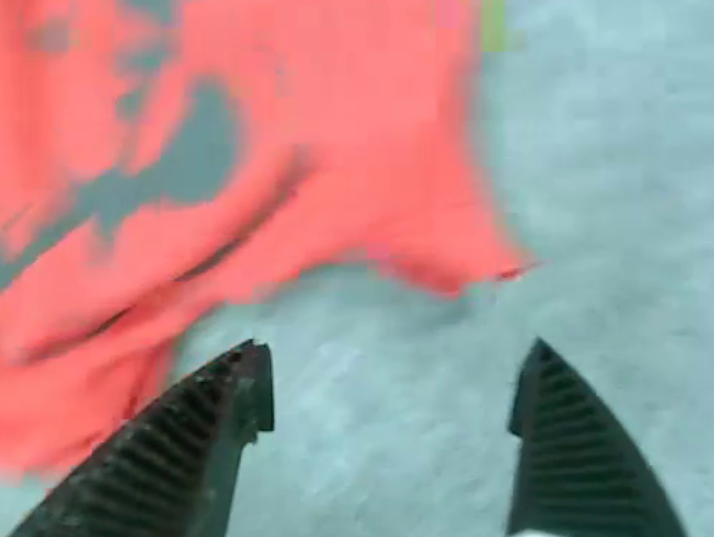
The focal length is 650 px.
How far from the camera would you say the surface at x=40, y=296 is?
[A] 21.6 centimetres
[B] 13.8 centimetres
A
Need depth of the surface at x=630, y=91 from the camera.
[A] 53.7 centimetres
[B] 24.0 centimetres
[C] 35.9 centimetres
B
Taking depth into account, what's the distance between the surface at x=40, y=296 and the surface at x=374, y=43?
[A] 14.0 centimetres
[B] 6.7 centimetres
A
How far is the surface at x=374, y=43 from me, looking through this camera?
[A] 11.1 centimetres
[B] 41.5 centimetres
[C] 80.2 centimetres
[D] 21.4 centimetres
D
Give me the depth of the surface at x=713, y=385.
[A] 13.8 centimetres
[B] 28.6 centimetres
[C] 6.6 centimetres
[D] 3.2 centimetres
B
If you measured from the camera, how much farther would the surface at x=697, y=503 be than the surface at x=293, y=38?
[A] 9.5 centimetres
[B] 5.4 centimetres
A
